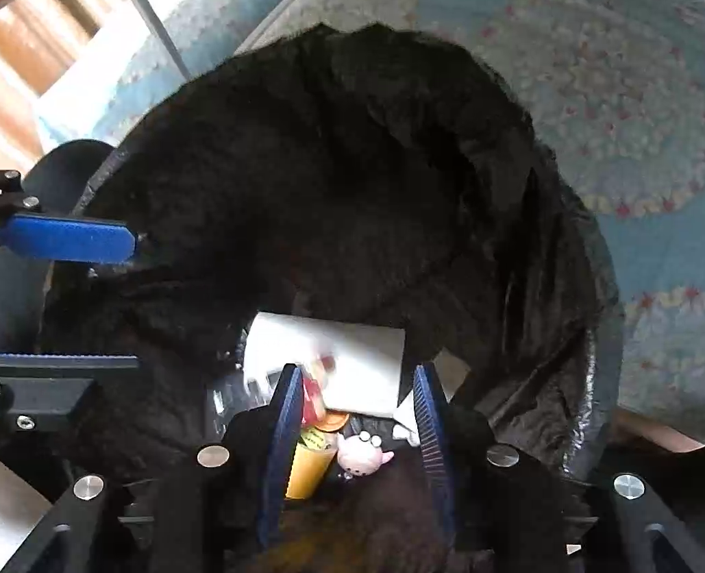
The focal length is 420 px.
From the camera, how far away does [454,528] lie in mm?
67

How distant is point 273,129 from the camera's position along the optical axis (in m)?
0.189

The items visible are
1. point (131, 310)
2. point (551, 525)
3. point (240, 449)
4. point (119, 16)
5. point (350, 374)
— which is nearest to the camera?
point (551, 525)

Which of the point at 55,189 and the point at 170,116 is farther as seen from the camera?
the point at 55,189

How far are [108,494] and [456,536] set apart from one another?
6.7 cm

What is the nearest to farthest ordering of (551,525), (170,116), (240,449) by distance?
(551,525)
(240,449)
(170,116)

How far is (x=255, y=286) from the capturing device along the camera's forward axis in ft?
0.984

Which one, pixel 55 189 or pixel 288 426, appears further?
pixel 55 189

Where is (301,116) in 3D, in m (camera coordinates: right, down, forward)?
(-0.024, -0.077, 0.179)

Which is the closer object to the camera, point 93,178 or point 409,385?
point 93,178

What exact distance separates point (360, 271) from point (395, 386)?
8.3 cm

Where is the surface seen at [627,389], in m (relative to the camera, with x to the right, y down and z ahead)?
(0.185, 0.071, 0.235)

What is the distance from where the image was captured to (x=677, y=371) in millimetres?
221

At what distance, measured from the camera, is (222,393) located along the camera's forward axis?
263 millimetres

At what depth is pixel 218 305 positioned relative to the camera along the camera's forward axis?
0.912 feet

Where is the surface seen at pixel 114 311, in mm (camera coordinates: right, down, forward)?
(-127, 14, 198)

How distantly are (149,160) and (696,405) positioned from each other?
369 mm

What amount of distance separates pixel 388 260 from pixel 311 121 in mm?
123

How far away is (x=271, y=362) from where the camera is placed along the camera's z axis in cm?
25.3

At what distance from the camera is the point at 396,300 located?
280mm

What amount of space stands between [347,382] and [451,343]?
70mm

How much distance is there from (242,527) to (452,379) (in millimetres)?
204

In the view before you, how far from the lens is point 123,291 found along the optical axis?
8.03 inches
